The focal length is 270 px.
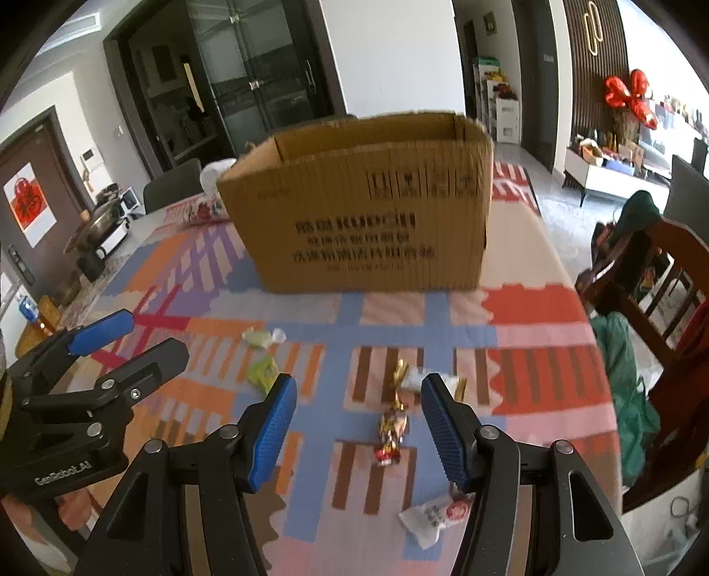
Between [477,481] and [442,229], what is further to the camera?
[442,229]

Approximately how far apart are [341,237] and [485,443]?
7.83 inches

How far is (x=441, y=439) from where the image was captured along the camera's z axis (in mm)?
89

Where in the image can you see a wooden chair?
[655, 283]

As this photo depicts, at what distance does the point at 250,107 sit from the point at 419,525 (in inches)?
72.17

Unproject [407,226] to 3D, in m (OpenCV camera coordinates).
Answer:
(0.039, -0.064, 0.213)

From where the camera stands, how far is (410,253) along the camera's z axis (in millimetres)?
235

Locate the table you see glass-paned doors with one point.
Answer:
(248, 79)

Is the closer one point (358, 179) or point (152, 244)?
point (358, 179)

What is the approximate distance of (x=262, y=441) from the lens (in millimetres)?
77

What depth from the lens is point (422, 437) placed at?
0.180 m

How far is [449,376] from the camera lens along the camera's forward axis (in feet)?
0.669

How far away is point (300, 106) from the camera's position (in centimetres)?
120.5

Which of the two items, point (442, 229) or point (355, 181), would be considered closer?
point (355, 181)

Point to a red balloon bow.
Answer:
(629, 95)

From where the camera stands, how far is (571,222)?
1.433 m

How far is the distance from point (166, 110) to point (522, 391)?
11.142ft

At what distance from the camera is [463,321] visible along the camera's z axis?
241 mm

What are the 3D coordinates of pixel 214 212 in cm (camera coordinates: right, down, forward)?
(-29.5, -18.9, 48.1)

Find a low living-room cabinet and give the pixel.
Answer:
(611, 177)

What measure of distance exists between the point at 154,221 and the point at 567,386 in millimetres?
1087
